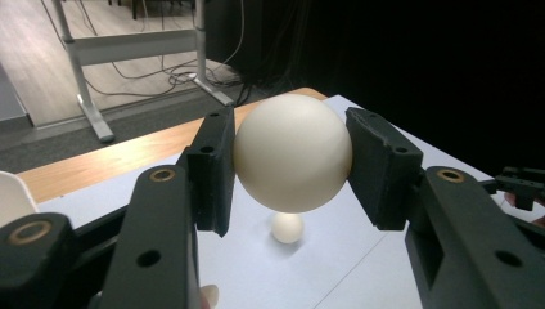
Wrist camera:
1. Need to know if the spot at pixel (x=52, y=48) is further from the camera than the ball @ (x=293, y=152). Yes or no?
Yes
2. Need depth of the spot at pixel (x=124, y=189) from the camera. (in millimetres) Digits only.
378
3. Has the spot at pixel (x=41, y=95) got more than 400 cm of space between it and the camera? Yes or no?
No
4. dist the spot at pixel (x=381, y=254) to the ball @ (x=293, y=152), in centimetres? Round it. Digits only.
31
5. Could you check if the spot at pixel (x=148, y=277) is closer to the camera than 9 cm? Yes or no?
Yes
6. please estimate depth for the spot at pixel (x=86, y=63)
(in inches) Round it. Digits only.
60
